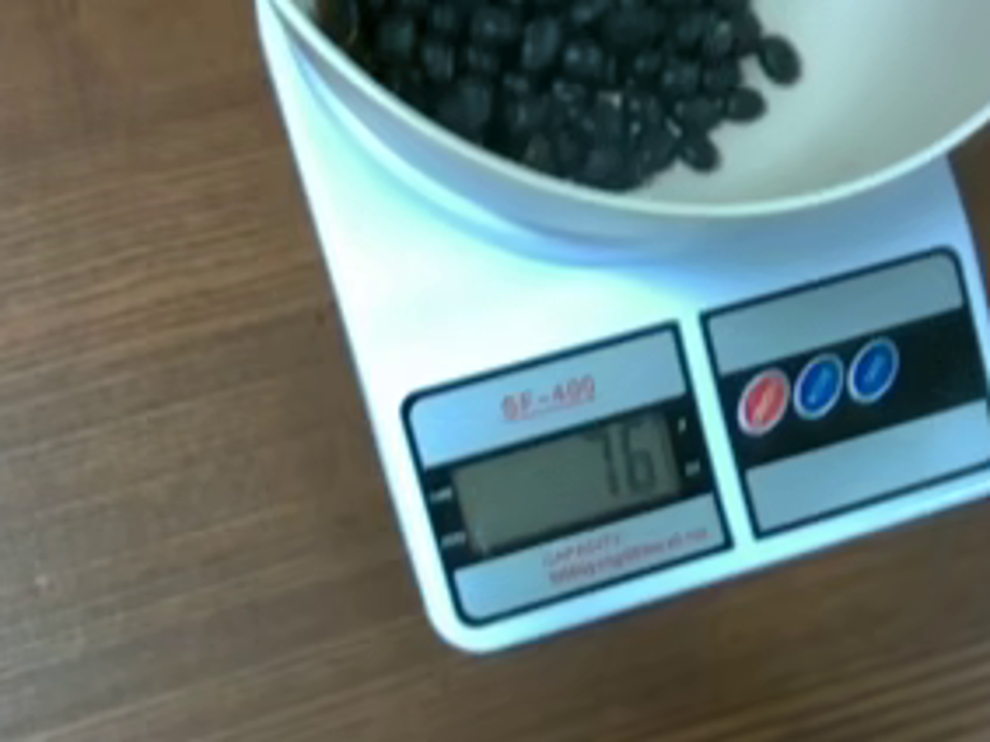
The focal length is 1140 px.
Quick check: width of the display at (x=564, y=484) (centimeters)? 2.1cm
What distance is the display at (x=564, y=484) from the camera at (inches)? 10.3in
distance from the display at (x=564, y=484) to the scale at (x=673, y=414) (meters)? 0.030m
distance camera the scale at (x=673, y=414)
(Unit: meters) 0.266m
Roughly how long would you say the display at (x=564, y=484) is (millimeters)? 50mm
